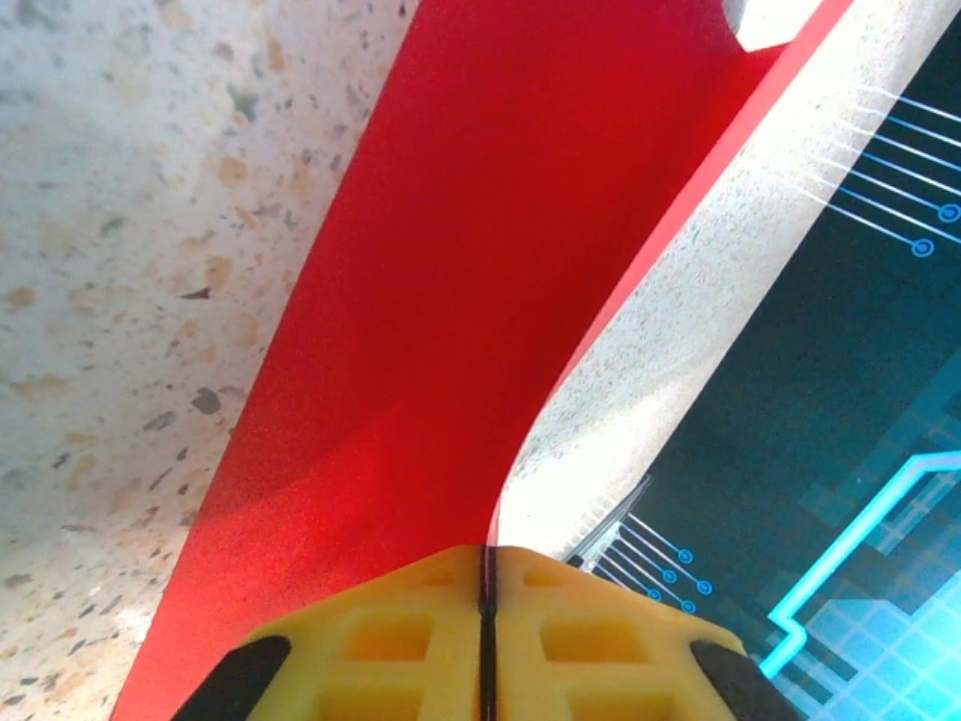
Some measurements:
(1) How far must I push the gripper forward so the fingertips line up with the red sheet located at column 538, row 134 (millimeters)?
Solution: 30 millimeters
